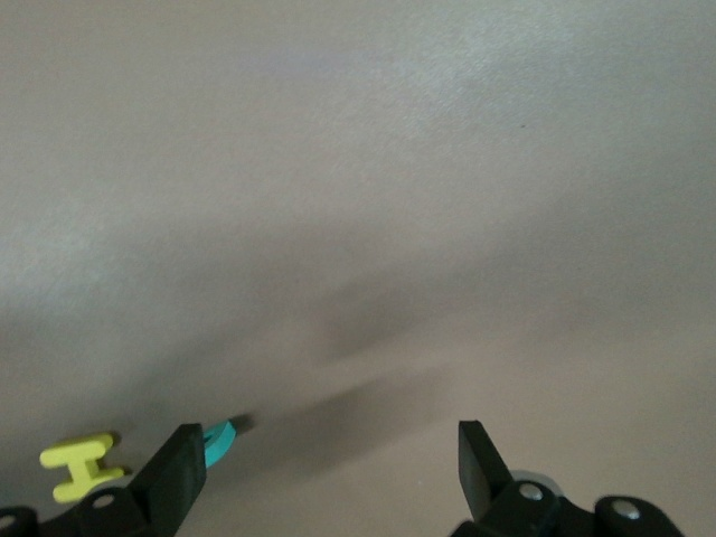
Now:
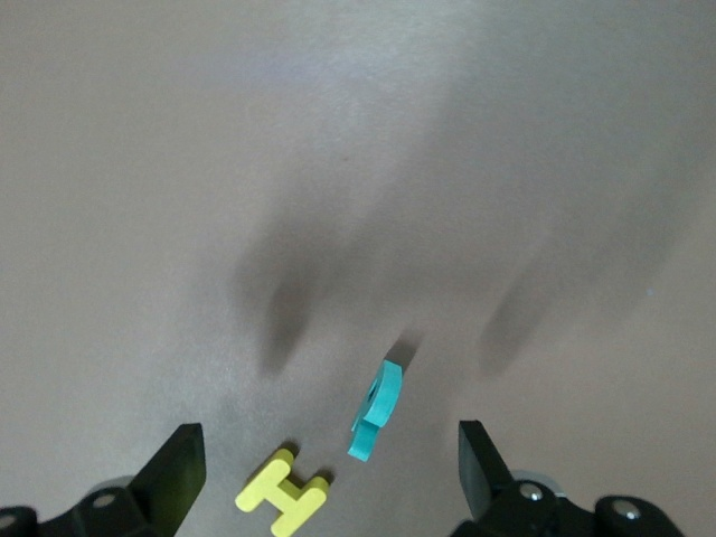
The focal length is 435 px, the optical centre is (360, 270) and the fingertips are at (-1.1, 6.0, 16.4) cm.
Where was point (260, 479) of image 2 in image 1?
[73, 449]
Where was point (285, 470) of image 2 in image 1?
[99, 452]
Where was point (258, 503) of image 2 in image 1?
[59, 466]
